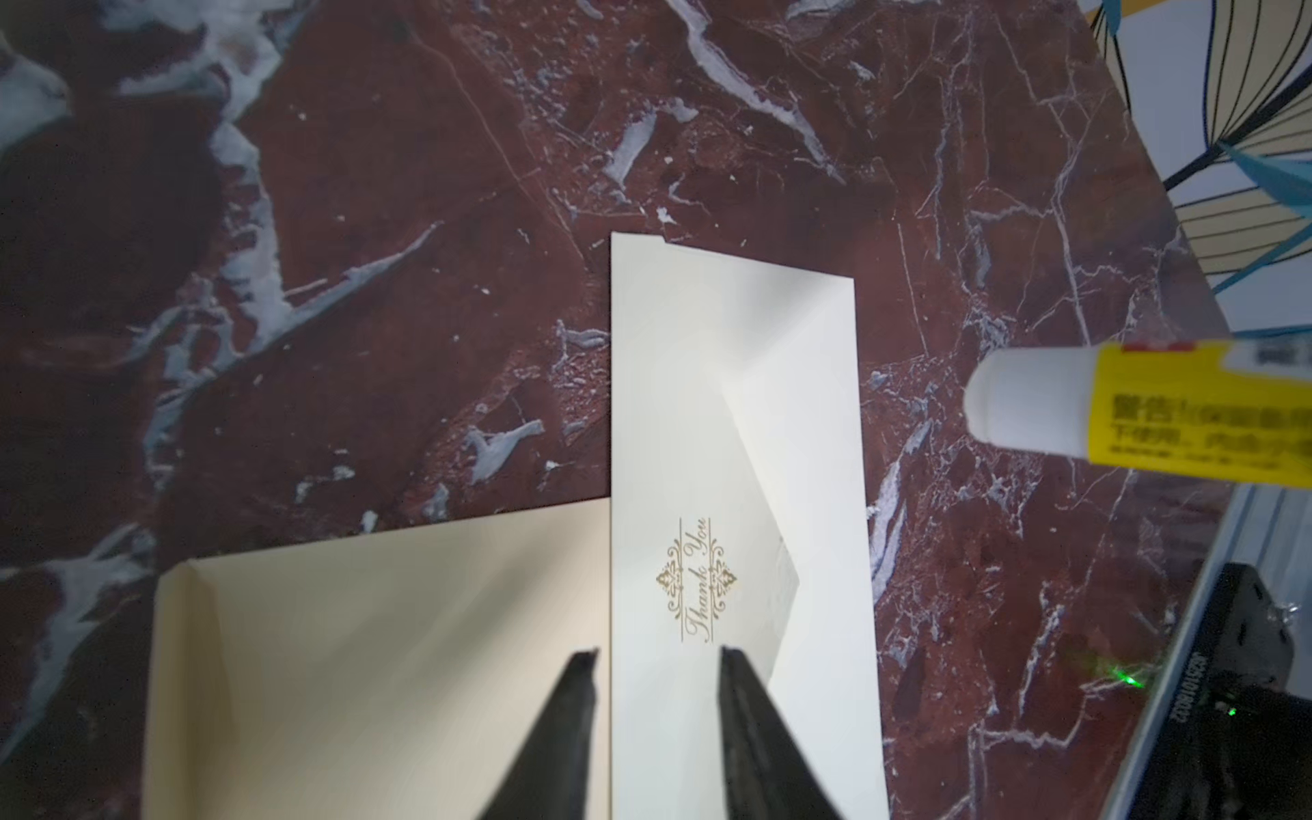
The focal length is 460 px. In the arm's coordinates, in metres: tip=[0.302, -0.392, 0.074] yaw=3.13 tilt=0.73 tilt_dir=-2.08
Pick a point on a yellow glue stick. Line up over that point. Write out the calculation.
Yellow glue stick: pixel (1191, 408)
Going straight down, the gripper lands at: (585, 605)
Offset right in the picture ≈ 0.084 m
Offset up in the picture ≈ 0.049 m
Picture right, in the arm's axes = (cos(yaw), sin(yaw)) = (cos(3.13), sin(3.13)) = (-1.000, 0.012)
Picture up, in the arm's axes = (-sin(yaw), cos(yaw)) = (-0.012, -1.000)
Move = offset right × picture right + offset up × picture up = 0.084 × (-1.000, 0.012) + 0.049 × (-0.012, -1.000) = (-0.085, -0.048) m
New position = tip + move = (0.302, -0.392) + (-0.085, -0.048) = (0.217, -0.440) m
Length of the move = √((-0.085)² + (-0.048)²) = 0.098 m
Already lined up (within 0.02 m)? 0.098 ≥ 0.02, so no
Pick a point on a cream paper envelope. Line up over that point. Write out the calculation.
Cream paper envelope: pixel (735, 414)
Going straight down, the gripper lands at: (585, 605)
Offset right in the picture ≈ 0.056 m
Offset up in the picture ≈ 0.061 m
Picture right, in the arm's axes = (cos(yaw), sin(yaw)) = (cos(3.13), sin(3.13)) = (-1.000, 0.012)
Picture up, in the arm's axes = (-sin(yaw), cos(yaw)) = (-0.012, -1.000)
Move = offset right × picture right + offset up × picture up = 0.056 × (-1.000, 0.012) + 0.061 × (-0.012, -1.000) = (-0.057, -0.060) m
New position = tip + move = (0.302, -0.392) + (-0.057, -0.060) = (0.245, -0.452) m
Length of the move = √((-0.057)² + (-0.060)²) = 0.083 m
Already lined up (within 0.02 m)? 0.083 ≥ 0.02, so no
